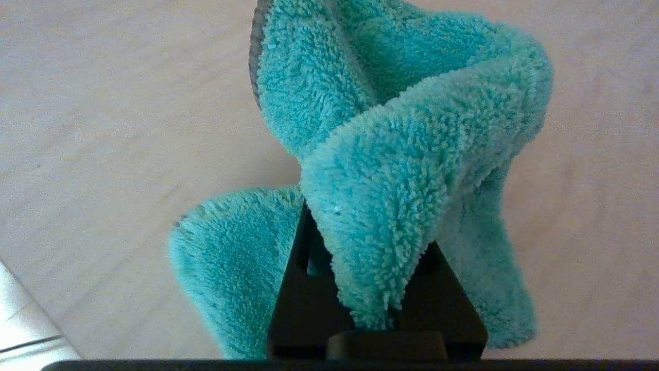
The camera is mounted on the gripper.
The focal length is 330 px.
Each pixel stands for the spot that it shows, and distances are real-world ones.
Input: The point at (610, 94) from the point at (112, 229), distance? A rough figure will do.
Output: 31 cm.
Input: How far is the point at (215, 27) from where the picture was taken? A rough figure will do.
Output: 19 cm.
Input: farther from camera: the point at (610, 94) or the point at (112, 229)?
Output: The point at (610, 94).
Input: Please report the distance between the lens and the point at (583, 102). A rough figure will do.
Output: 21 cm.
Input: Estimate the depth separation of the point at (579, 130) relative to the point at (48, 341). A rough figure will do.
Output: 9 cm.
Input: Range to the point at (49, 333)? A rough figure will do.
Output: 12 cm.
